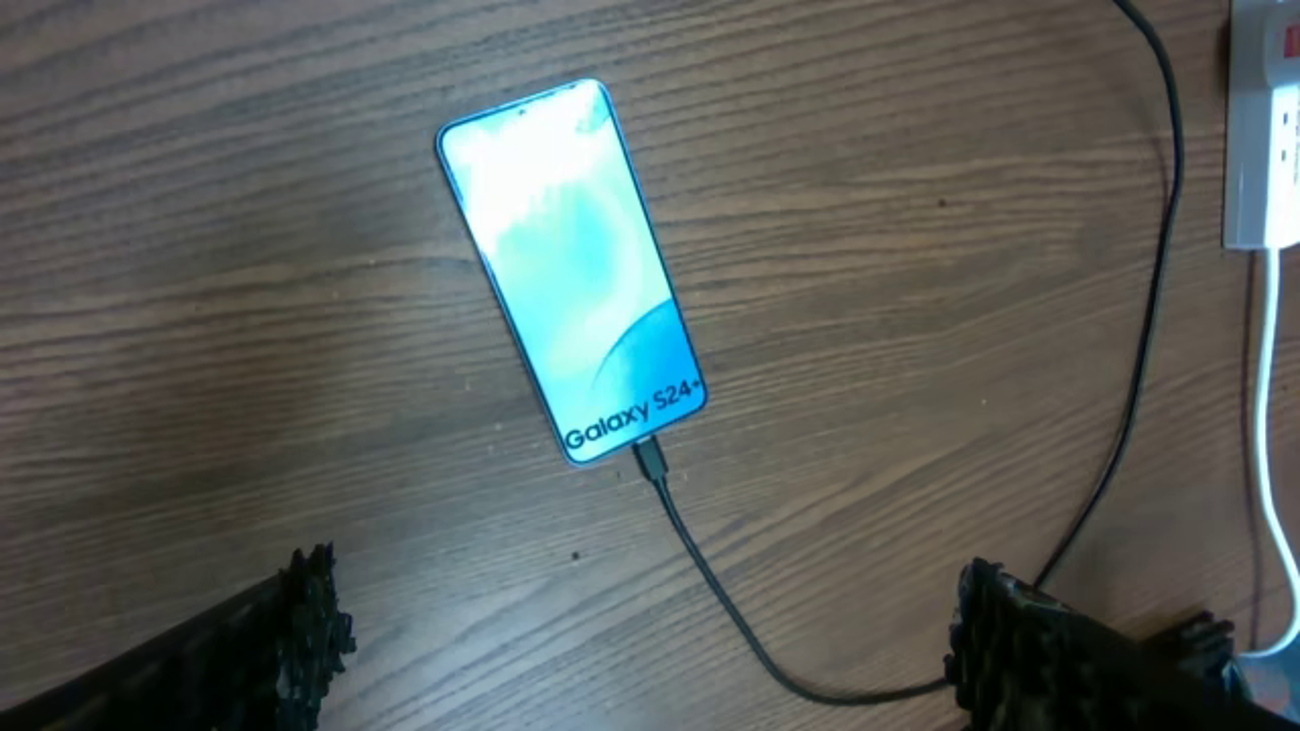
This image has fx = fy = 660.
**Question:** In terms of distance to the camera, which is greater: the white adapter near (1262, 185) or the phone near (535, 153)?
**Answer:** white adapter

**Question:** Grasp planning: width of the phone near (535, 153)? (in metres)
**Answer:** 0.074

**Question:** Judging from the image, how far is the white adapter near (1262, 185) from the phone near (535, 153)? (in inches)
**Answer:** 18.4

